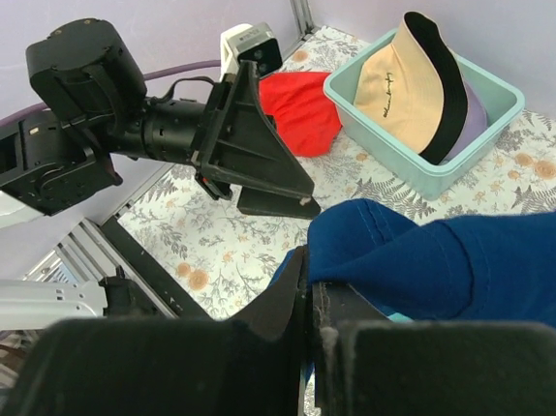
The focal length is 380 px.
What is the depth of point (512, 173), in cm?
70.1
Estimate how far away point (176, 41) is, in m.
0.780
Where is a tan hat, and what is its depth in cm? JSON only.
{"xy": [412, 94], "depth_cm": 72.6}
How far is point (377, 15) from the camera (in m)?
0.845
